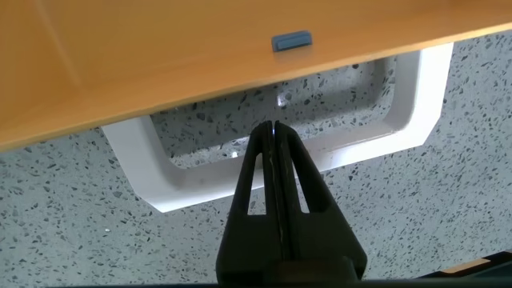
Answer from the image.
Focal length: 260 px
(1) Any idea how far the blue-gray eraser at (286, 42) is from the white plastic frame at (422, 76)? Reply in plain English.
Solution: The blue-gray eraser at (286, 42) and the white plastic frame at (422, 76) are 2.4 in apart.
